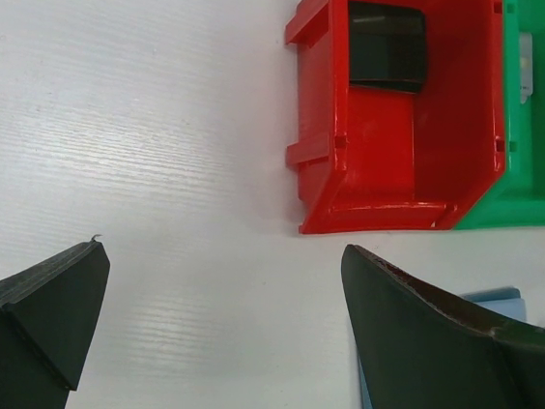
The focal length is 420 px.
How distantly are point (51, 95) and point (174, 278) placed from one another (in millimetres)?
145

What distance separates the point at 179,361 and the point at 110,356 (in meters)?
0.046

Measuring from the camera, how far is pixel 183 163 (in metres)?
0.285

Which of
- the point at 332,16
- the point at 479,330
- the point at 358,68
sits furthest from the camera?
the point at 358,68

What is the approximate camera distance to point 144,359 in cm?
27.7

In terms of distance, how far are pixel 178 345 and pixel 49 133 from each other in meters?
0.165

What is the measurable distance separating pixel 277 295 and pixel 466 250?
0.169 m

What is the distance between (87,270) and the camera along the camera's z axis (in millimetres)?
126

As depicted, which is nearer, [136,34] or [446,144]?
[136,34]

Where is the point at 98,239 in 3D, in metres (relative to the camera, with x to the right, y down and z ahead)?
(-0.115, 0.023, 0.267)

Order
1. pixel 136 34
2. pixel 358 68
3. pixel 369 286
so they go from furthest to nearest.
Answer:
pixel 358 68, pixel 136 34, pixel 369 286

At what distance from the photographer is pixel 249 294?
0.301 m

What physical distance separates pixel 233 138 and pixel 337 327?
0.162 meters

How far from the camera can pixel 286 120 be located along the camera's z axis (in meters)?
0.310

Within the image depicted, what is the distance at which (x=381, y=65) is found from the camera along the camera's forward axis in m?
0.310

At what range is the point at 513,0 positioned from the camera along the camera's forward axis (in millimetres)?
281

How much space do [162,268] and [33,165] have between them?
107 millimetres

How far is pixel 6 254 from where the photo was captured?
249 mm

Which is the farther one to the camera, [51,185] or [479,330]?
[51,185]

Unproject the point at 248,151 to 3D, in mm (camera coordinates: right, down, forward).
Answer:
(-18, -38, 300)

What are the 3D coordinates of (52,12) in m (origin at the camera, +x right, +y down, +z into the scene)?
(-0.142, -0.124, 0.258)

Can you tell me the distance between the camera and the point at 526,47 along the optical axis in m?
0.373

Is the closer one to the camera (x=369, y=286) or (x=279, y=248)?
(x=369, y=286)
